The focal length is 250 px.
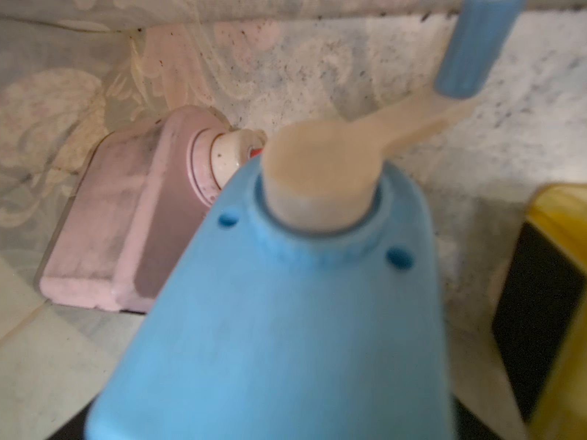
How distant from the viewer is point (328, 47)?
0.280ft

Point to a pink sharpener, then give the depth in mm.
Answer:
(116, 244), 82 mm

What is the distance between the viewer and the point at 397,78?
0.082 metres

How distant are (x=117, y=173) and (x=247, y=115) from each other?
2.37 inches

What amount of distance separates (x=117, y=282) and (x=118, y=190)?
0.034 m

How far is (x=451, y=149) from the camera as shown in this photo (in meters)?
0.090

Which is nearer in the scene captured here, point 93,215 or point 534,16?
point 534,16

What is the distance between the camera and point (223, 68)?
0.346 ft

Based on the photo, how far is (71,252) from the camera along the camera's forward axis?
8.8cm

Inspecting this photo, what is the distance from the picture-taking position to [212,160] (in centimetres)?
9.7

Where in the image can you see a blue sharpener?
(287, 305)

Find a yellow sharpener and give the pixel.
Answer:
(580,305)

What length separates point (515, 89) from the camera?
2.92 inches

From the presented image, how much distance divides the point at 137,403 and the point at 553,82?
0.400 ft

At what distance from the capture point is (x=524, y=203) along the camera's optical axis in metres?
0.088

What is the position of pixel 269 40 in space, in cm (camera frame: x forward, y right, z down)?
(9.2, -0.9, -6.4)

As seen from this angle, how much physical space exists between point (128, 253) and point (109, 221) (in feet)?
0.059

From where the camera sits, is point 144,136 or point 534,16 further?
point 144,136

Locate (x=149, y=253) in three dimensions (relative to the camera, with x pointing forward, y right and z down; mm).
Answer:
(82, -51, 11)
